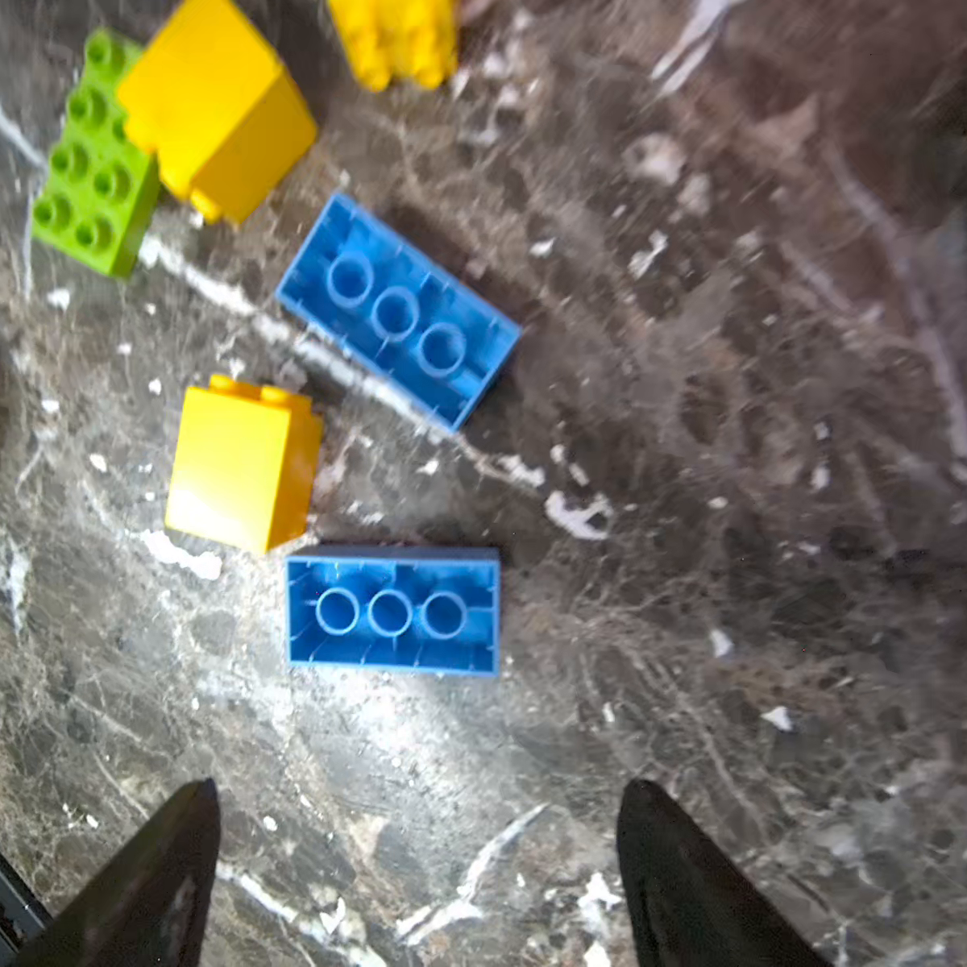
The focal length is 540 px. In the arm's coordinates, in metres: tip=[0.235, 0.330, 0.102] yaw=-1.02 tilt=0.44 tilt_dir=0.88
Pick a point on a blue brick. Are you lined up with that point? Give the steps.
Blue brick: at (393, 611)
Spot straight below the gripper: (443, 673)
Gap right in the image ≈ -0.016 m
Gap up in the image ≈ 0.014 m
Image right, in the arm's axes = (cos(yaw), sin(yaw)) = (cos(-1.02), sin(-1.02)) = (0.523, -0.852)
Image up, in the arm's axes = (-sin(yaw), cos(yaw)) = (0.852, 0.523)
Move = gap right * image right + gap up * image up = -0.016 * (0.523, -0.852) + 0.014 * (0.852, 0.523) = (0.004, 0.021) m
Goal = tip + move = (0.235, 0.330) + (0.004, 0.021) = (0.239, 0.351) m
Length of the move = sqrt(0.004^2 + 0.021^2) = 0.021 m
Lined up (within 0.02 m)? 0.021 >= 0.02, so no
